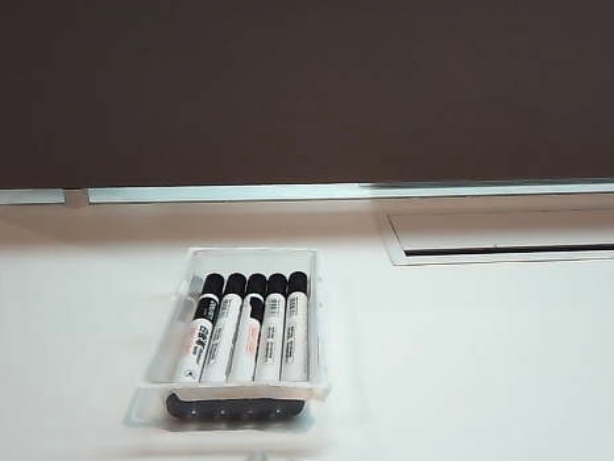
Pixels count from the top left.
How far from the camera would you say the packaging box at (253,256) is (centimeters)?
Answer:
49.0 cm.
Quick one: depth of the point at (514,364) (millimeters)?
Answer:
Somewhere near 384 mm.
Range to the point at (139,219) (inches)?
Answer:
Maybe 23.5 in.
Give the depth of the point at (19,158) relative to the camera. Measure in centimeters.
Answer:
It's 59.4 cm away.
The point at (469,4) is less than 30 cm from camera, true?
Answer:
no
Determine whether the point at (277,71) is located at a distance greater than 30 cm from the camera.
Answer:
yes
